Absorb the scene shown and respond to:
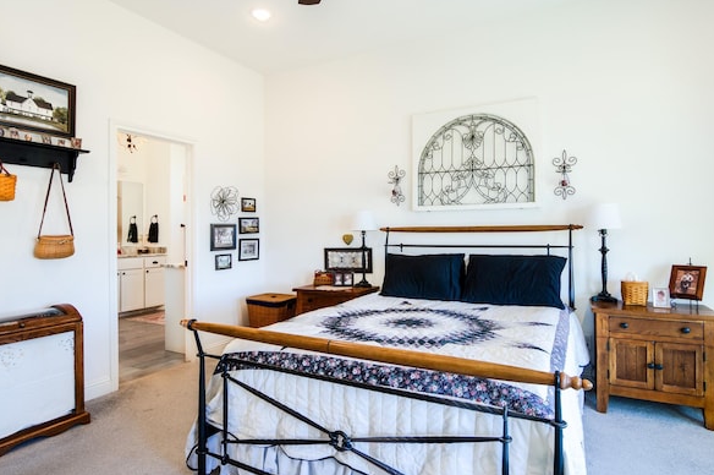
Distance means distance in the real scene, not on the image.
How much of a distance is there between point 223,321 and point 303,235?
47.9 inches

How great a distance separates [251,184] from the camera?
4.64m

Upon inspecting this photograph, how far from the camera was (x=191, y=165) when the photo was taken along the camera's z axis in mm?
4009

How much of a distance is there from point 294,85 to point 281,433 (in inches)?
149

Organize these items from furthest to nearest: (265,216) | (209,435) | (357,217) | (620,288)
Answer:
1. (265,216)
2. (357,217)
3. (620,288)
4. (209,435)

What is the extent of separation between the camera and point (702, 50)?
112 inches

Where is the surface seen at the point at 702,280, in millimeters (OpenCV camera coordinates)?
(2312, 290, 2703)

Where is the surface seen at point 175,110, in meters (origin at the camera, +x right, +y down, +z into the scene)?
(-1.67, -1.17, 3.80)

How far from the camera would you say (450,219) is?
147 inches

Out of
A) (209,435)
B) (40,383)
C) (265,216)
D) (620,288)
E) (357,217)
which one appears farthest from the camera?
(265,216)

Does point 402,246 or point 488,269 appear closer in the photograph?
point 488,269

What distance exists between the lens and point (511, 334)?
6.86 feet

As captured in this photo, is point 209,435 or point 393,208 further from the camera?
point 393,208

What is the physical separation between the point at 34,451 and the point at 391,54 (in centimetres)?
403

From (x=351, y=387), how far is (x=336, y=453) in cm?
29

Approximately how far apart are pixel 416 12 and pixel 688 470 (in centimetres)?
352

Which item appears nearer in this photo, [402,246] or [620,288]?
[620,288]

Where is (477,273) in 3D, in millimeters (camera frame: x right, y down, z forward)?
(942, 280, 3197)

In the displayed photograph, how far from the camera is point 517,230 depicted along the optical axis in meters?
3.38

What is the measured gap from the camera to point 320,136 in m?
4.42

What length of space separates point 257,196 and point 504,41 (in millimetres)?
2963

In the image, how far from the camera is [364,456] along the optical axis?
1.60 m

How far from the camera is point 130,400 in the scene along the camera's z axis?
3071 mm
